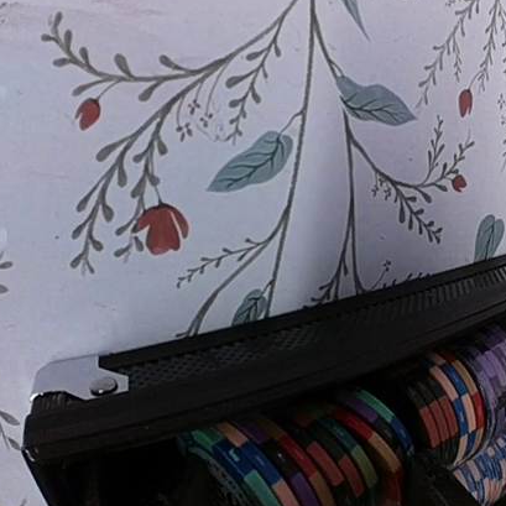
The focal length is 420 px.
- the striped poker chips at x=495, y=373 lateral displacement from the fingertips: right 5 cm
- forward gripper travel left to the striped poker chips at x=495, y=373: 2 cm
